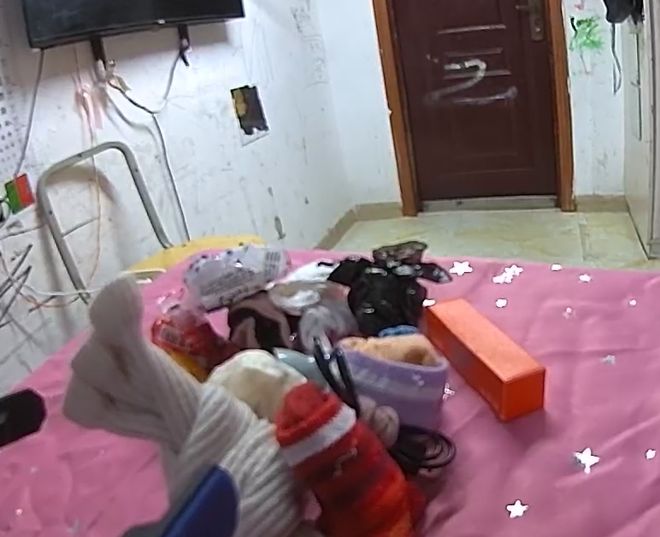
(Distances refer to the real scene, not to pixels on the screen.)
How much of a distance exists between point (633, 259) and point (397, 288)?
1.938 m

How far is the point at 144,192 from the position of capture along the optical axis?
1341 mm

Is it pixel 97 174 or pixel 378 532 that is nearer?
pixel 378 532

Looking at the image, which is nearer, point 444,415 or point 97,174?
point 444,415

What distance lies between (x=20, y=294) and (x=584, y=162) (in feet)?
7.908

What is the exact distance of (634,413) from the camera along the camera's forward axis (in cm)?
21.1

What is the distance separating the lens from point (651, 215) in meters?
1.776

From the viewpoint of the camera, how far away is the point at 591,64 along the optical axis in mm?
2127

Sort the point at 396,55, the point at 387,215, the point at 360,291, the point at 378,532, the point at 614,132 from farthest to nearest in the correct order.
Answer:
the point at 387,215 → the point at 396,55 → the point at 614,132 → the point at 360,291 → the point at 378,532

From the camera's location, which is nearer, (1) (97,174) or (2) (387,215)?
(1) (97,174)

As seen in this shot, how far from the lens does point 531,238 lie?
2243 millimetres

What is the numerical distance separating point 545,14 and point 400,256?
2.369m

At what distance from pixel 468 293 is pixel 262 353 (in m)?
0.167

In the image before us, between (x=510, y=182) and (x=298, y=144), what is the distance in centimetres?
109.8

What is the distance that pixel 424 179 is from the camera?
2741 mm

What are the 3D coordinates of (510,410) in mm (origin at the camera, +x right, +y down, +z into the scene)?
(84, 66, 230)

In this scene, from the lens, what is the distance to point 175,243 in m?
1.577

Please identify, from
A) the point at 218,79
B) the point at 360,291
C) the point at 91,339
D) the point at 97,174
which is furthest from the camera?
the point at 218,79

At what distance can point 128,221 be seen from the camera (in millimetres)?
1388

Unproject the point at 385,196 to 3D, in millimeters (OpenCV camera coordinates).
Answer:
(289, -391, 2824)

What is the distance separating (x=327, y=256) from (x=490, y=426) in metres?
0.260

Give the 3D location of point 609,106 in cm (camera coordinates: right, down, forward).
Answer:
(127.7, -81.7, 217.8)

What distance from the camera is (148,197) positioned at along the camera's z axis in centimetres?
135.1
